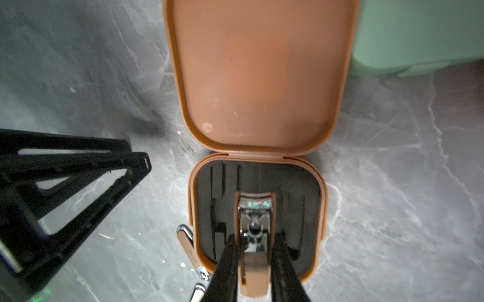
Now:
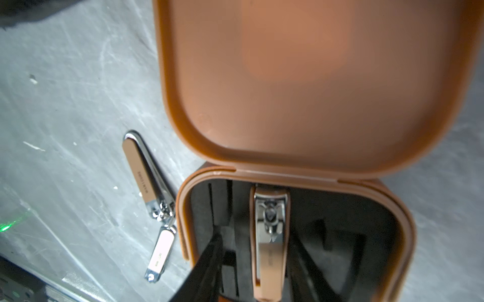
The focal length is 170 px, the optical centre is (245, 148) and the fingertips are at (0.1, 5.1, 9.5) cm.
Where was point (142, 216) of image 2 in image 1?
[180, 280]
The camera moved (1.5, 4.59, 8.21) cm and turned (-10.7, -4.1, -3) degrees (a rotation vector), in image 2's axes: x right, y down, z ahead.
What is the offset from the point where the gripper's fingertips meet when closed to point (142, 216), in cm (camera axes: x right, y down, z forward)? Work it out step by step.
Match in image 1: (180, 280)
Lens distortion: small
Without the rotation = (180, 280) rotated by (10.7, 4.1, 3) degrees = (195, 230)
Parallax in x = 195 − 142 = 53 px
Pixels from centre = 195 − 245 = -50 px
Depth = (focal length × move right − pixels from centre × move ahead) ÷ parallax = (170 × 1.5 − (-50) × 8.21) ÷ 53 = (255 − (-410.5)) ÷ 53 = 665.5 ÷ 53 = 12.6 cm
Right of the camera ≈ -7.7 cm
Down from the camera ≈ 4.7 cm
From the fingertips = (right, down, depth) − fingertips = (-7.7, 4.7, 12.6) − (0.1, 5.1, 9.5) = (-7.8, -0.4, 3.1) cm
Would closing now pinch that exact spot? no
